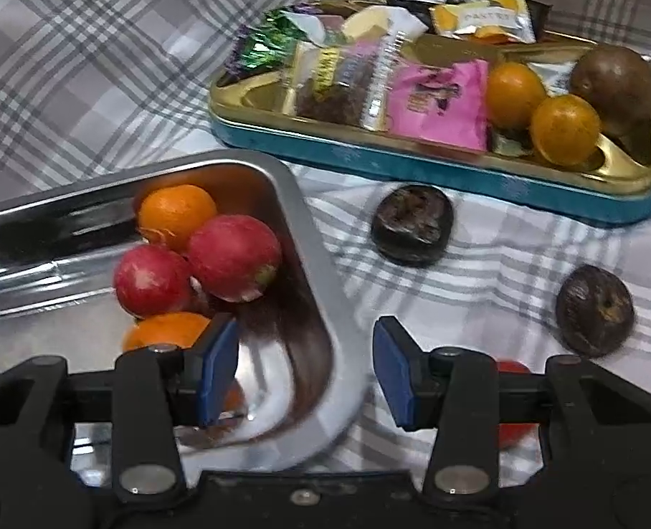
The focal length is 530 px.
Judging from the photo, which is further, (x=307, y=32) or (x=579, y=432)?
(x=307, y=32)

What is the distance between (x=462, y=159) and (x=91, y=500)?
26.8cm

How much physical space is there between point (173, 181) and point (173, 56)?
0.140m

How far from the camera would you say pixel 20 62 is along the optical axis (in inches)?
11.62

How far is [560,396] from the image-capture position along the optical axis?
8.1 cm

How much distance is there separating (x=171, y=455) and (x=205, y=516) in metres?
0.012

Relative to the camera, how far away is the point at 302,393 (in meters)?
0.213

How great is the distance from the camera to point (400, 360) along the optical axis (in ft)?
0.352

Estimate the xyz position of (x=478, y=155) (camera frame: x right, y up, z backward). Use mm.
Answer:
(84, 58, -280)

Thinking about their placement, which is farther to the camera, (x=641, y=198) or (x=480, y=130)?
(x=480, y=130)

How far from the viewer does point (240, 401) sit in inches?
8.64

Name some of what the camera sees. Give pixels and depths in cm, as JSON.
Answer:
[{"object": "silver steel tray", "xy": [315, 242], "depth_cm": 23.7}, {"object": "orange mandarin", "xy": [176, 213], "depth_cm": 25.4}, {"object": "teal tin", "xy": [438, 167], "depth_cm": 29.2}]

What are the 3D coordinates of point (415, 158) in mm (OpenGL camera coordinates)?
(51, 59, -295)

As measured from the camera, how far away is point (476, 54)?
0.341 meters

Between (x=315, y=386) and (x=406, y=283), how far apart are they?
3.08 inches

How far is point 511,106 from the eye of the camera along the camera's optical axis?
0.272 meters

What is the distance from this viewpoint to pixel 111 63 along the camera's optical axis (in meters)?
0.339
